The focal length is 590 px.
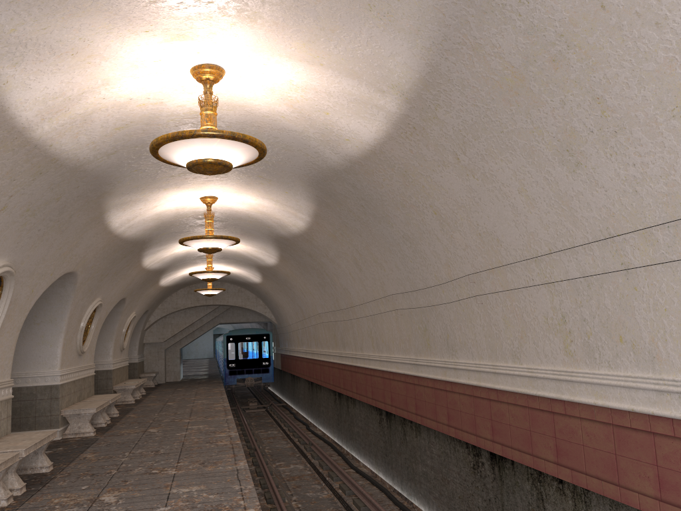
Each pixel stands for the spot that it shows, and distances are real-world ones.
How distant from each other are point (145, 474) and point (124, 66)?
5.00 m

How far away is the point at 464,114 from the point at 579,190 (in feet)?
3.53

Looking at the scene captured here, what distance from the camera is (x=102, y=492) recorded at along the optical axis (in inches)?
260

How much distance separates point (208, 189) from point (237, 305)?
15.0m

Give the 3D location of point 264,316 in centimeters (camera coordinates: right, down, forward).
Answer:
(-320, 255, 2476)

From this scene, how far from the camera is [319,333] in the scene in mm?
15673

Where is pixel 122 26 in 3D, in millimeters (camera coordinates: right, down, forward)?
(-1606, -1679, 4335)

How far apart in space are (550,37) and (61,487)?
695 cm

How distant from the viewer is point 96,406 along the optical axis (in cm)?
1118

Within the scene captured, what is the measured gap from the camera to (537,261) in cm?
501

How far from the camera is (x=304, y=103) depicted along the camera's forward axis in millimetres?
5800

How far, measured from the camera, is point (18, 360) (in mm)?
10642

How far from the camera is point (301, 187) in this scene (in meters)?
8.48

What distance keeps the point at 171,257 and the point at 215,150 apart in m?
10.9

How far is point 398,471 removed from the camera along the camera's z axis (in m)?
9.75

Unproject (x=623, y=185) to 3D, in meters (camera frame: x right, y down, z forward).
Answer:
(1.81, -0.45, 3.77)

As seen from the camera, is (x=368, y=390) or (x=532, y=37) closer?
(x=532, y=37)

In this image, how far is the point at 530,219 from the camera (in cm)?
486

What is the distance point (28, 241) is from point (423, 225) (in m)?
4.74

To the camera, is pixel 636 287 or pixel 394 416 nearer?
pixel 636 287

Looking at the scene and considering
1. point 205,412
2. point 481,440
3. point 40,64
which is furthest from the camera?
point 205,412

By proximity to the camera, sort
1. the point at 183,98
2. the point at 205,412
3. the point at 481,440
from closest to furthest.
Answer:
the point at 183,98
the point at 481,440
the point at 205,412

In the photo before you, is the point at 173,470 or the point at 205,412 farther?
the point at 205,412
